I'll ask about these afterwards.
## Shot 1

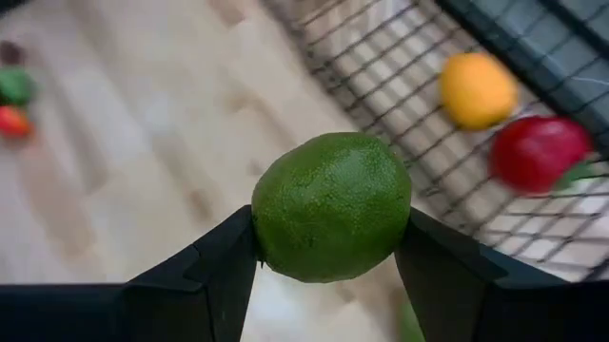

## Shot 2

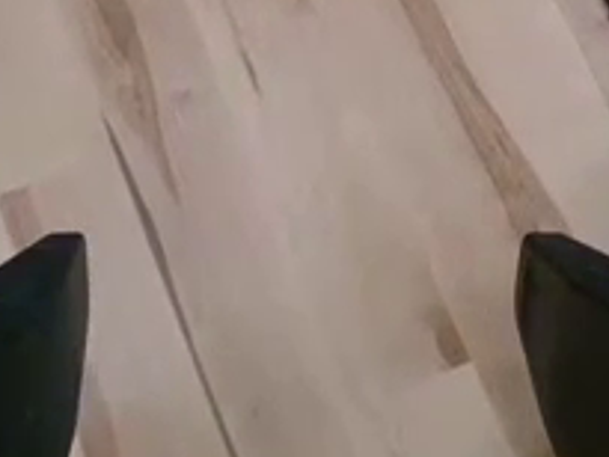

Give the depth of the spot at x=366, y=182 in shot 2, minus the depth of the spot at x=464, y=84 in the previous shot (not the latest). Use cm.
7.2 cm

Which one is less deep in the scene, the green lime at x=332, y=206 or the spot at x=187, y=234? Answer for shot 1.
the green lime at x=332, y=206

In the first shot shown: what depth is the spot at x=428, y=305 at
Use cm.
8.4 cm

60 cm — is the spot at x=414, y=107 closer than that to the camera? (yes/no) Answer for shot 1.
yes

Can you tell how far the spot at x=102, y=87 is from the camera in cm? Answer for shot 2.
33.9 cm

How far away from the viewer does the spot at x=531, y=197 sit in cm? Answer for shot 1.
29.1 cm

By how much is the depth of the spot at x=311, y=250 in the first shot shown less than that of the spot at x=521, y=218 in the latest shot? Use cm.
26.7 cm

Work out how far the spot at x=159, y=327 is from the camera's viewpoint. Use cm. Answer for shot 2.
32.7 cm

